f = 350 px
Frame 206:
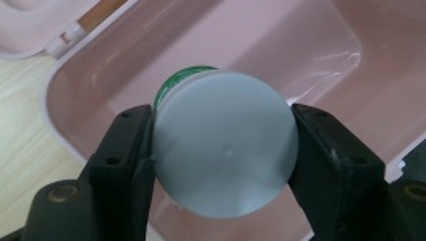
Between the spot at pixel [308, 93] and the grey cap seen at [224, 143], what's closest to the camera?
grey cap seen at [224, 143]
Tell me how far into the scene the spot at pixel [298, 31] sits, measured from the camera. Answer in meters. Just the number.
0.308
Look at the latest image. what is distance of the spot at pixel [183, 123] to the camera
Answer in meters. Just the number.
0.093
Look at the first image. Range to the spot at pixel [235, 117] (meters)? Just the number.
0.095
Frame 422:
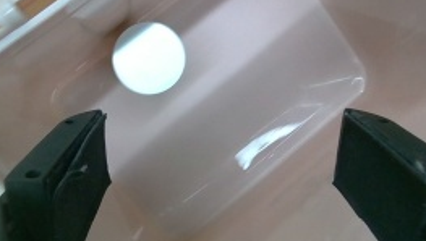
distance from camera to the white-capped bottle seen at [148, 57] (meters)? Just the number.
0.192
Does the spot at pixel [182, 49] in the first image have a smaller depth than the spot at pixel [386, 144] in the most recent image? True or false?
False.
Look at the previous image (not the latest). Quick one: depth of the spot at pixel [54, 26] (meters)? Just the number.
0.174
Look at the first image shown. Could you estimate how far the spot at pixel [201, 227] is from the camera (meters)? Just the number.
0.244
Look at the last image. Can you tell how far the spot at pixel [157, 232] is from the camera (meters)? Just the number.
0.258
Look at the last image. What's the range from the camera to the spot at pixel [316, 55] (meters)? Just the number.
0.275
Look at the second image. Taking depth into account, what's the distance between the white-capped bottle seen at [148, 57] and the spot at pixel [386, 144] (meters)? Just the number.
0.139
